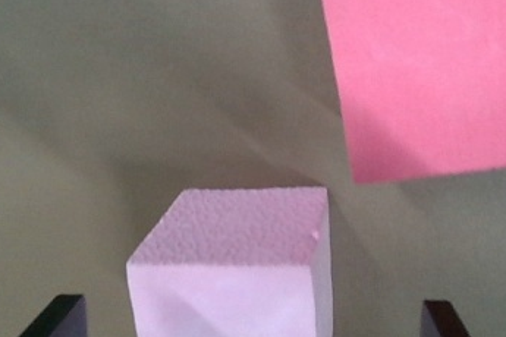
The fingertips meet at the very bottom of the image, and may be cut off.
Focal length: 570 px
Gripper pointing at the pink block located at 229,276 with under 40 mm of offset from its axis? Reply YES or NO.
YES

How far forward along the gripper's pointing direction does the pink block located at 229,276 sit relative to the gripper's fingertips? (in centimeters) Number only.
1

